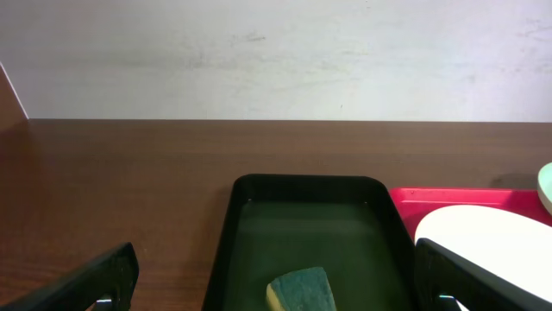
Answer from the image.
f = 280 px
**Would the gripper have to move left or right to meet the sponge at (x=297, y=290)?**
Right, I think.

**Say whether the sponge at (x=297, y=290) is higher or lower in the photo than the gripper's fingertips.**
In the photo, the sponge at (x=297, y=290) appears lower than the gripper's fingertips.

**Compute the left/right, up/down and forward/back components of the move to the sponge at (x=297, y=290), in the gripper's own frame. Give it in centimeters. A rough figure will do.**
Move the gripper 2 cm right, 13 cm down and 9 cm forward.

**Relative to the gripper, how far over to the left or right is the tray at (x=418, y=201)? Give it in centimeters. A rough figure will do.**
Best guess: 19 cm right.

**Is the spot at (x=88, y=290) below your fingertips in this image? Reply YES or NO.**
YES.

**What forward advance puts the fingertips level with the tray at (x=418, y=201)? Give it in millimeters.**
Around 243 mm forward.

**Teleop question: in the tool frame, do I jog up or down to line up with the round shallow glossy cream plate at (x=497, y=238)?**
You'd move down.

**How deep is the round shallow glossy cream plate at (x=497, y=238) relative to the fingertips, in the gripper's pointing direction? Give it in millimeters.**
That'd be 175 mm.

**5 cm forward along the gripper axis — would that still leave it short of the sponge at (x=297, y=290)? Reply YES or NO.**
YES.

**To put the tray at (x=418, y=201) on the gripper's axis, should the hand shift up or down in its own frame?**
In the gripper's frame, pointing straight at the tray at (x=418, y=201) requires the gripper to move down.

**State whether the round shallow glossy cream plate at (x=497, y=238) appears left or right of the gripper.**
The round shallow glossy cream plate at (x=497, y=238)? right.

